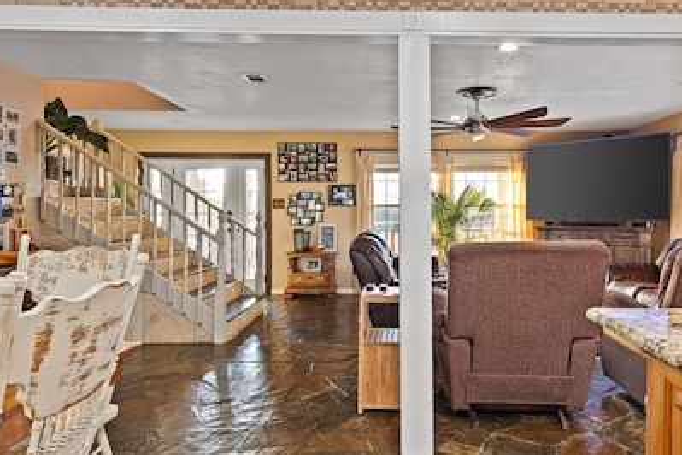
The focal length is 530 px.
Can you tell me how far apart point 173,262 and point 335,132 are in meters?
3.12

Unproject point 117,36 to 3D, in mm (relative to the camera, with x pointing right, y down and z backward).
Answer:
(-1016, -879, -2540)

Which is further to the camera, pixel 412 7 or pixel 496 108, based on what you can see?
pixel 496 108

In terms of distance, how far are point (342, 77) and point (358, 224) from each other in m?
3.25

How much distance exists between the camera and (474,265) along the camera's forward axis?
2695 millimetres

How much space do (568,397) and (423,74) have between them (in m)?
1.95

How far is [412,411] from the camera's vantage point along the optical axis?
2469 millimetres

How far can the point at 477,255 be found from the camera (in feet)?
8.78

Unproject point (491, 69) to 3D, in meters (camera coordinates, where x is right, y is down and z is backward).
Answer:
(1.24, -1.30, -4.19)

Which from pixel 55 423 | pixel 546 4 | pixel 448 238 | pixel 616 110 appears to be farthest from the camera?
pixel 448 238

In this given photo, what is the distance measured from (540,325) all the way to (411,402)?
0.85 meters

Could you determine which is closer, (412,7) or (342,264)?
(412,7)

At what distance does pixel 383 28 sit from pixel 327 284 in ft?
17.2

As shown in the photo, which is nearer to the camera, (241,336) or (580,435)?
(580,435)

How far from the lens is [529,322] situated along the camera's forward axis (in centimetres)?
276

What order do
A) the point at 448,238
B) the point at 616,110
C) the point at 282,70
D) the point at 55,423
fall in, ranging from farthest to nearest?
the point at 448,238 → the point at 616,110 → the point at 282,70 → the point at 55,423

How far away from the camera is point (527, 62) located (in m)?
3.97

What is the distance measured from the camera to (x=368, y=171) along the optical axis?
743 centimetres

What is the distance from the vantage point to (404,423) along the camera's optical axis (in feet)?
8.12

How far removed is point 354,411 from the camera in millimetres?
3142

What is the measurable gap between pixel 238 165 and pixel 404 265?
5.61 metres

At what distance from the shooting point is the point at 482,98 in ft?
16.6

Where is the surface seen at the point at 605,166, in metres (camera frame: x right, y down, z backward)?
(3.21, -0.73, -6.06)
